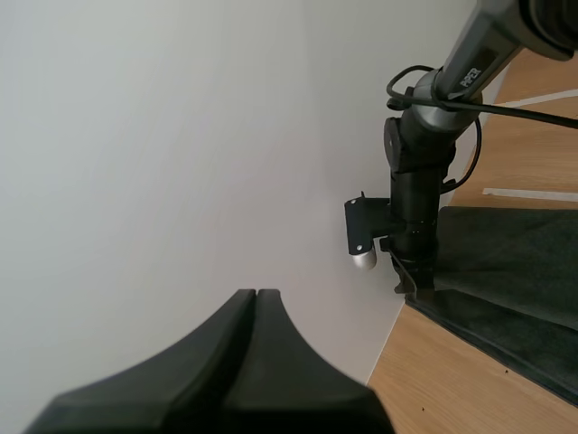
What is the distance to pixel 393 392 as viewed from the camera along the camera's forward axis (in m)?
0.546

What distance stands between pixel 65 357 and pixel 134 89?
1.025ft

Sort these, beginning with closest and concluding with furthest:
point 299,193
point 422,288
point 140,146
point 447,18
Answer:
1. point 140,146
2. point 422,288
3. point 299,193
4. point 447,18

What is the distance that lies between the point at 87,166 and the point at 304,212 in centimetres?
27.5

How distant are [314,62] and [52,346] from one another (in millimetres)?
472

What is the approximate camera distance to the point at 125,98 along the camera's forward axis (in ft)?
1.263

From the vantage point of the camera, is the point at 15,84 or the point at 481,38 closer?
the point at 481,38

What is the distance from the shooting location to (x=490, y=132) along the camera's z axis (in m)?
0.603

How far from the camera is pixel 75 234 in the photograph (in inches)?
15.05

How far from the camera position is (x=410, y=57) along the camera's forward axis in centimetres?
54.4

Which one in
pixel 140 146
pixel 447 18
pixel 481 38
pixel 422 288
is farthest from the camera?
pixel 447 18

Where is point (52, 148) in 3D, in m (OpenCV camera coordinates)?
(-0.252, -0.069, 0.362)

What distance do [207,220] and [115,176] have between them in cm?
11.6

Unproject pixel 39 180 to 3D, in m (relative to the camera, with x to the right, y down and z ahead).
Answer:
(-0.266, -0.036, 0.360)

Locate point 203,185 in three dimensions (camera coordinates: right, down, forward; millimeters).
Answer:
(-114, -37, 437)

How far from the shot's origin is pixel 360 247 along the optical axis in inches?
16.37

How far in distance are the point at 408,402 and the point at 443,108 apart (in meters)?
0.429

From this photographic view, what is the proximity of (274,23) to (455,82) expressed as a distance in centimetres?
26.7

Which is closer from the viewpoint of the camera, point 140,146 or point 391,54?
point 140,146

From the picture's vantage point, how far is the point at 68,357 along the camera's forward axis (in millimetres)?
397

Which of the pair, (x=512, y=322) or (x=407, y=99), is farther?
(x=512, y=322)

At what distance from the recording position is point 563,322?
392mm

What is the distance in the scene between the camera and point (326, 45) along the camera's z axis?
18.99 inches
